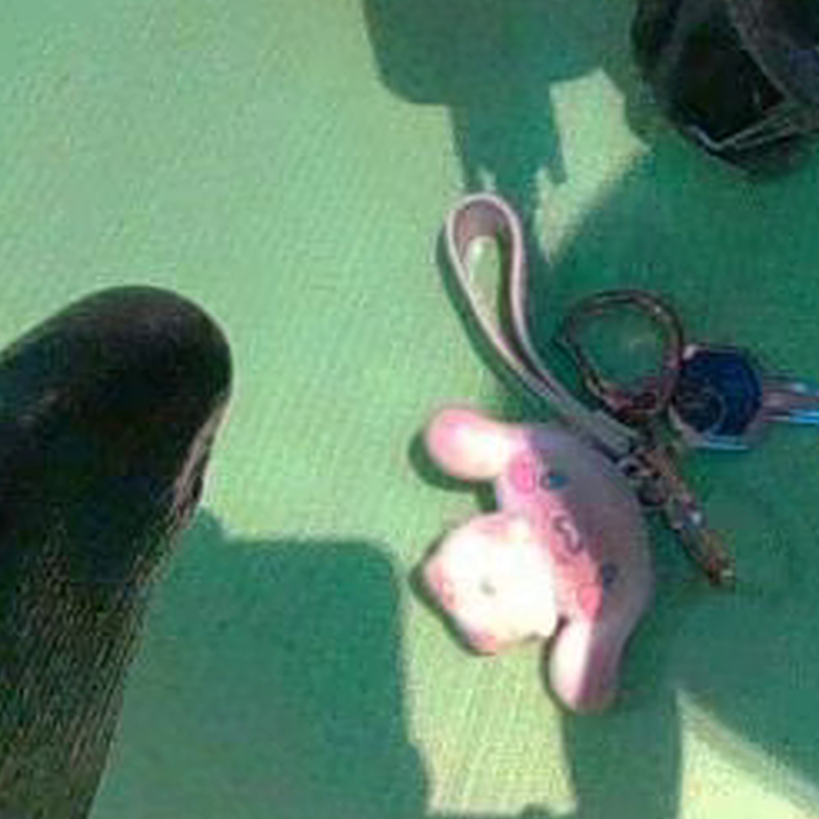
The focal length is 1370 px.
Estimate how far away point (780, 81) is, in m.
0.15
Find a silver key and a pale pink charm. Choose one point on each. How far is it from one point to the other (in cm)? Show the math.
Silver key: pixel (730, 404), depth ~ 24.1 cm
Pale pink charm: pixel (550, 564), depth ~ 22.1 cm
Offset across the image ~ 4.0 cm
Depth offset = 24.1 - 22.1 = 2.0 cm
Distance = sqrt(offset across the image**2 + depth offset**2) = sqrt(4.0**2 + 2.0**2) = 4.5 cm
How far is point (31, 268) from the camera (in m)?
0.27
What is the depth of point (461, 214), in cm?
26.3
